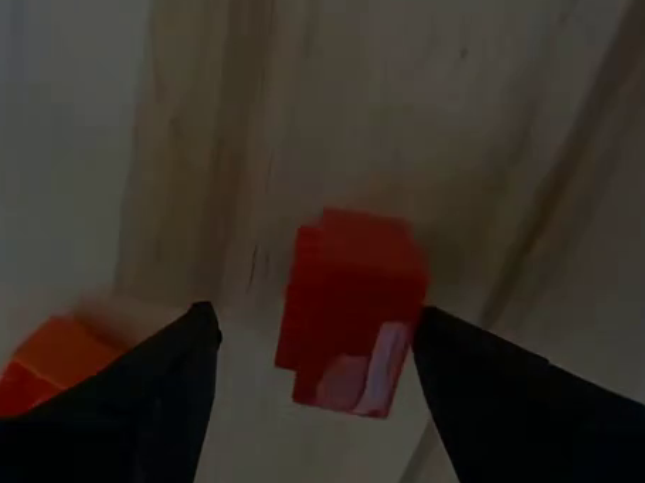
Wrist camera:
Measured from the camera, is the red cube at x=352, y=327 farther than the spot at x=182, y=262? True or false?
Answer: false
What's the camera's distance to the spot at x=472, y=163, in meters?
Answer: Depth: 0.105 m.
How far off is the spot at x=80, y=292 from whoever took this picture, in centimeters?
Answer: 11.6 cm from the camera.
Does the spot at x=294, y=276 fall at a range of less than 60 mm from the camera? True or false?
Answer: false
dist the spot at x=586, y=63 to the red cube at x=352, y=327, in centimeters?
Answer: Straight line: 7.2 cm.
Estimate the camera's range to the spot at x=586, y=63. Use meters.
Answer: 0.098 m or so.
